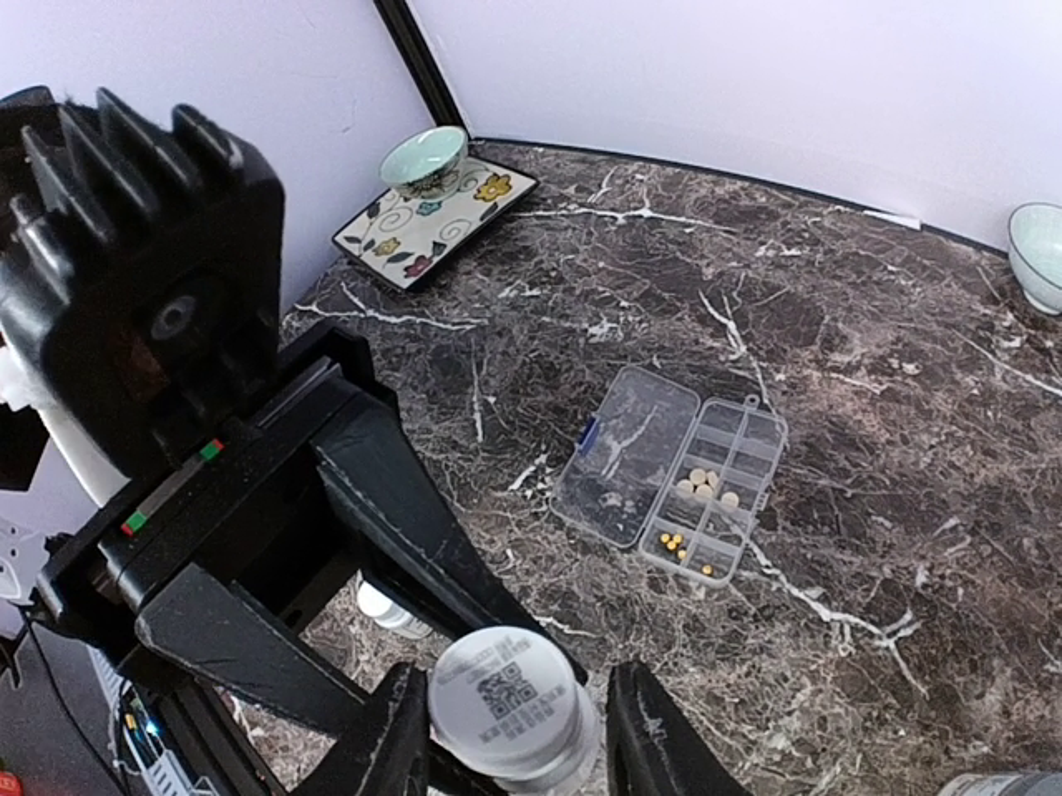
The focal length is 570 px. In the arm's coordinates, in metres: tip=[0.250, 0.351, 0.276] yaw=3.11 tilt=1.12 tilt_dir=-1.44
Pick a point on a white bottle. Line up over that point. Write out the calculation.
White bottle: at (510, 708)
Where the gripper would land: (517, 688)
Error right in the image ~ 0.000 m
Error up in the image ~ -0.005 m
Image right, in the arm's axes = (cos(yaw), sin(yaw)) = (cos(3.11), sin(3.11)) = (-1.000, 0.032)
Image up, in the arm's axes = (-sin(yaw), cos(yaw)) = (-0.032, -1.000)
Move = error right * image right + error up * image up = 0.000 * (-1.000, 0.032) + (-0.005) * (-0.032, -1.000) = (0.000, 0.005) m
Goal = tip + move = (0.250, 0.351) + (0.000, 0.005) = (0.250, 0.356) m
Distance to move = sqrt(0.000**2 + 0.005**2) = 0.005 m
Lined up already (within 0.02 m)? 0.005 < 0.02, so yes
